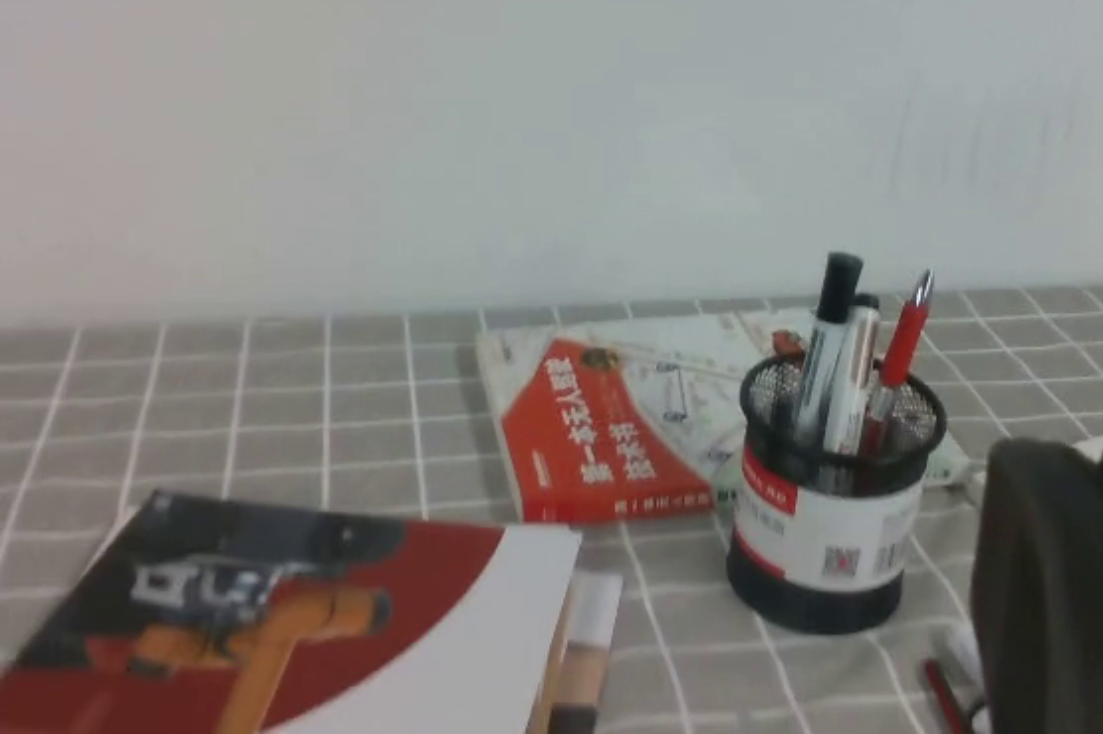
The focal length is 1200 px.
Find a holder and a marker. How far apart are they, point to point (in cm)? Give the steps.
Holder: pixel (824, 532), depth ≈ 52.0 cm
Marker: pixel (828, 324), depth ≈ 54.5 cm
Offset in the image plane ≈ 8.9 cm
Depth offset = 54.5 - 52.0 = 2.5 cm
Distance = √(offset in the image plane² + depth offset²) = √(8.9² + 2.5²) = 9.2 cm
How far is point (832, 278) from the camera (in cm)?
53.7
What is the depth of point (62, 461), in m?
0.634
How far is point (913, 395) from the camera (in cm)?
55.1
